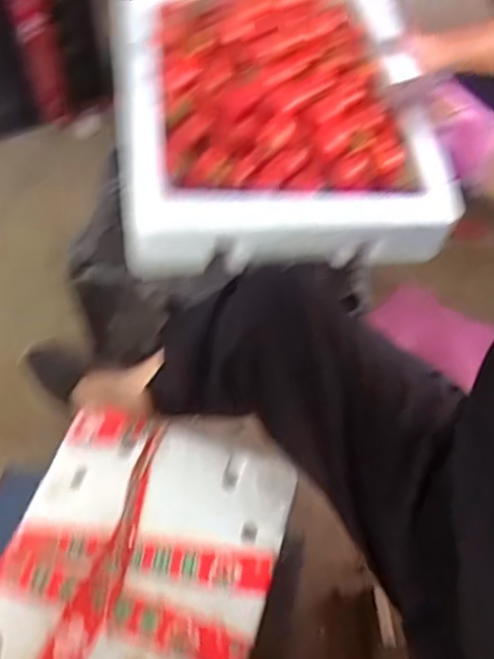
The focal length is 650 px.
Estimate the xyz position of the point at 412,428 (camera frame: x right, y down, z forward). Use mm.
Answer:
(148, 89, 577)

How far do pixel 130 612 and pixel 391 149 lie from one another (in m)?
0.490

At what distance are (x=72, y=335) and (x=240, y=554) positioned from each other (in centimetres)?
50.5

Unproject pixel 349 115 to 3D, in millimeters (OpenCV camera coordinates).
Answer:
(89, -186, 562)

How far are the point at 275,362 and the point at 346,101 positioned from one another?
0.242 metres

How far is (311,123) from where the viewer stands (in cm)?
53.7

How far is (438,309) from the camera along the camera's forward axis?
100.1cm

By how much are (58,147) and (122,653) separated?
0.971 m

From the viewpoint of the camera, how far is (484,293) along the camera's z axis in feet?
3.322

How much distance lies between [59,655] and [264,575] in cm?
20.5

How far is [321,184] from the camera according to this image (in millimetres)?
522

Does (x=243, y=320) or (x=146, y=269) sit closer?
(x=146, y=269)

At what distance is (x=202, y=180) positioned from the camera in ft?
1.680

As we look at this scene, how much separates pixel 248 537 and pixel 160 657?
0.455ft

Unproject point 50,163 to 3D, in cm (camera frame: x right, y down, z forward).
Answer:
(-38.5, -32.4, 126.8)

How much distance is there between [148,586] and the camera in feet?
2.074

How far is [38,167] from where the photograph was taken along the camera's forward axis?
4.141 ft

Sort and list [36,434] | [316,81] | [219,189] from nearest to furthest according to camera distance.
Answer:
[219,189], [316,81], [36,434]

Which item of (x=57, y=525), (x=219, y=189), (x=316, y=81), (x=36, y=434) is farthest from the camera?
(x=36, y=434)

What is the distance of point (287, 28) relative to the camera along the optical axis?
627 millimetres

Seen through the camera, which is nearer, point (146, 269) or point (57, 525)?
point (146, 269)

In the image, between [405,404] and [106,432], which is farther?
[106,432]

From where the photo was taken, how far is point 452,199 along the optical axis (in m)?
0.525
